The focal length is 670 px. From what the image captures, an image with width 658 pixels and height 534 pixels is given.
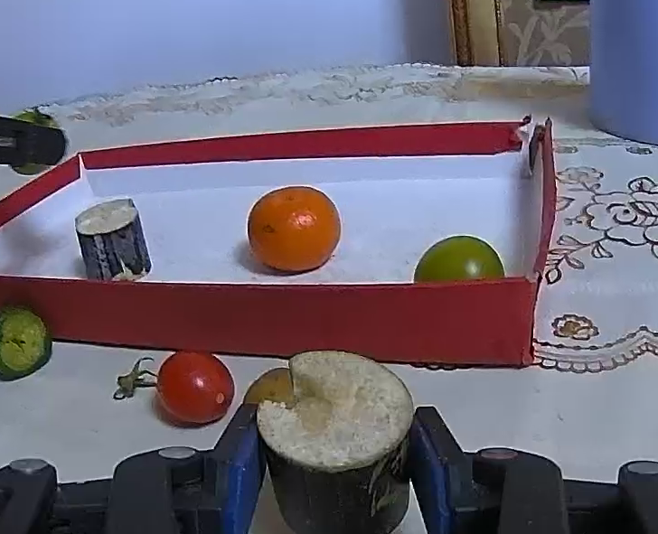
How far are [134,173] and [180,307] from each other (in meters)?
0.23

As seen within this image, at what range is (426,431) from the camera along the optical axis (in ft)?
0.39

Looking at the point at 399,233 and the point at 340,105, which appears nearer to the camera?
the point at 399,233

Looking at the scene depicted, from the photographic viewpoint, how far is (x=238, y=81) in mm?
807

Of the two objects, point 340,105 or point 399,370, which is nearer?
point 399,370

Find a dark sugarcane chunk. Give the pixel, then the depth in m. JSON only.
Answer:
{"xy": [338, 445], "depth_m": 0.123}

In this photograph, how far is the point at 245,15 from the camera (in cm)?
106.9

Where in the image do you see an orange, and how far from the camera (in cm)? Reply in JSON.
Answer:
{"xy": [293, 229], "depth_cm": 30.7}

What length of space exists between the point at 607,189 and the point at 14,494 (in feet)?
1.17

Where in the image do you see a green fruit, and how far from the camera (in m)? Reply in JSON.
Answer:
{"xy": [460, 261], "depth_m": 0.246}

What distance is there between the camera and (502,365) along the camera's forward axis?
0.765 ft

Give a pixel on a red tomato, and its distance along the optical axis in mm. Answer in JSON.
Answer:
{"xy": [193, 388], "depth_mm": 220}

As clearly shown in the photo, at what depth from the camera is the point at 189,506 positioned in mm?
93

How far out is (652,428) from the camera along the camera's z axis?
7.43 inches

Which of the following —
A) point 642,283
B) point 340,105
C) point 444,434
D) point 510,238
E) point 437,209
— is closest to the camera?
point 444,434

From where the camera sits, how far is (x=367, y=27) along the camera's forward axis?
105.6cm

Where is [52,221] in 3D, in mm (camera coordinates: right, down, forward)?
(-186, -30, 429)

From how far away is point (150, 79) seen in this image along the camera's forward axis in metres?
1.14

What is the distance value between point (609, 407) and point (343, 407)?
0.12m

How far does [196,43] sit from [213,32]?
3.7 cm

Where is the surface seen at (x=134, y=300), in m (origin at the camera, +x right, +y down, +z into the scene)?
(-0.077, 0.013, 0.259)
